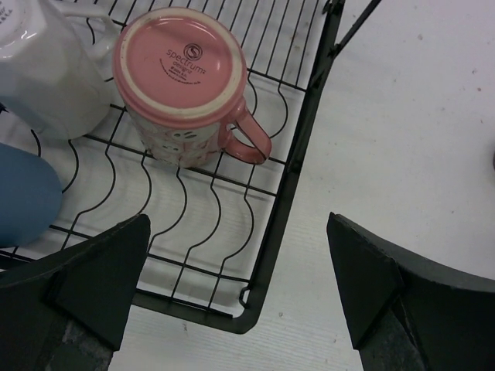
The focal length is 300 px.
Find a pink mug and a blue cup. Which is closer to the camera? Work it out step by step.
Pink mug: at (182, 78), depth ≈ 18.2 cm
Blue cup: at (23, 193), depth ≈ 21.8 cm
Depths: 18.2 < 21.8
Closer to the camera: pink mug
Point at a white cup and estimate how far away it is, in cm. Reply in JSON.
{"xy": [46, 69], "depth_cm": 19.9}
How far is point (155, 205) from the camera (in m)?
0.30
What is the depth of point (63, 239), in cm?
27.9
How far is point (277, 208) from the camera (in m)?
0.30
